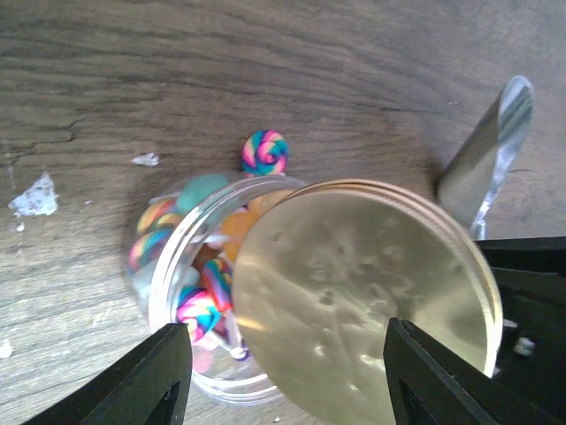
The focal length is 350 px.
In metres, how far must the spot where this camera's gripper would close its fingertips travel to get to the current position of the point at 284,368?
0.030

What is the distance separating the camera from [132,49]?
0.138 m

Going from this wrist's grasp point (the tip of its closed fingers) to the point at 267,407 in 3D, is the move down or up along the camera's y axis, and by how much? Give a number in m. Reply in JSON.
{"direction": "down", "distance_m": 0.084}

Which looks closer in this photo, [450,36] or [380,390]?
[380,390]

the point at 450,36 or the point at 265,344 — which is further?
the point at 450,36

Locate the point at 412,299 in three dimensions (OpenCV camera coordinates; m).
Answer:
(0.034, 0.023, 0.094)

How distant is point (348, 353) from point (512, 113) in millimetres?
193

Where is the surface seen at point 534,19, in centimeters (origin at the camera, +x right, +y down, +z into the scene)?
(23.8, -18.8, 32.9)

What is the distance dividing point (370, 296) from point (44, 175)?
12.4 cm

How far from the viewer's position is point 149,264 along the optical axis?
13.6 centimetres

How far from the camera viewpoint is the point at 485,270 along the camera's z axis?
0.090m

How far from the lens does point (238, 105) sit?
16.9 cm

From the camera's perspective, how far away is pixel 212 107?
16.1cm

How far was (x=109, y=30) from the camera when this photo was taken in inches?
5.21

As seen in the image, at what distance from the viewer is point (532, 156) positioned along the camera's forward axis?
379 millimetres

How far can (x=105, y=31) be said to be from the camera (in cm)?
13.2

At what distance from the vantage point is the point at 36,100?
0.123 m

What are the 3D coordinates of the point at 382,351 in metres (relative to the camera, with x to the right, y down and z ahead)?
(0.028, 0.040, 0.100)

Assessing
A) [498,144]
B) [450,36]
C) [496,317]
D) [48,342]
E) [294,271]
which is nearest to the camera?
[496,317]

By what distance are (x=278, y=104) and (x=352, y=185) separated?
0.319 ft

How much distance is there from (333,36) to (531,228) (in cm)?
36.3

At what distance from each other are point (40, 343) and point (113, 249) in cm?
4.5

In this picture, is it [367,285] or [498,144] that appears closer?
[367,285]

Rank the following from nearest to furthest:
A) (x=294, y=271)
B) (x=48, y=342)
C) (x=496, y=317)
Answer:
(x=496, y=317), (x=294, y=271), (x=48, y=342)

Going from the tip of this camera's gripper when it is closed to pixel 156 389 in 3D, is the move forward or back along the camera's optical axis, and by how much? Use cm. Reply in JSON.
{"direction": "back", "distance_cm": 2.3}

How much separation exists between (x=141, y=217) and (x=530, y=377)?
0.493 ft

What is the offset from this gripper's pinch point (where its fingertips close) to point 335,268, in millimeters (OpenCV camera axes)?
(14, -19, 10)
